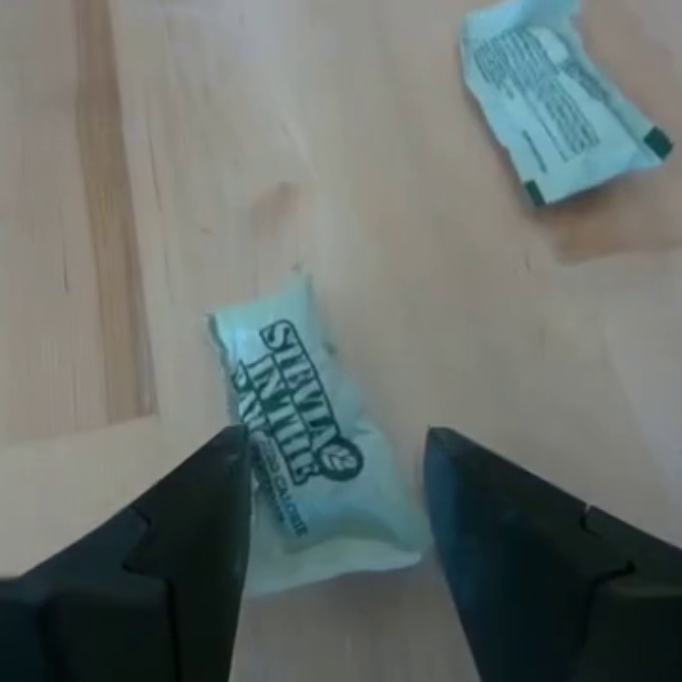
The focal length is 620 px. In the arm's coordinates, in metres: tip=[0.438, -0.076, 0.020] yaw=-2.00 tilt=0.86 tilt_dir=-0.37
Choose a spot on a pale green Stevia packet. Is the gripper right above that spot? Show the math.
Pale green Stevia packet: pixel (578, 139)
Spot straight below the gripper: (340, 453)
Gap right in the picture ≈ 0.055 m
Gap up in the picture ≈ 0.066 m
Picture right, in the arm's axes = (cos(yaw), sin(yaw)) = (cos(-2.00), sin(-2.00)) = (-0.416, -0.909)
Picture up, in the arm's axes = (-sin(yaw), cos(yaw)) = (0.909, -0.416)
Move = gap right × picture right + gap up × picture up = 0.055 × (-0.416, -0.909) + 0.066 × (0.909, -0.416) = (0.037, -0.077) m
New position = tip + move = (0.438, -0.076) + (0.037, -0.077) = (0.475, -0.153) m
Length of the move = √(0.037² + (-0.077)²) = 0.085 m
Lined up (within 0.02 m)? 0.085 ≥ 0.02, so no
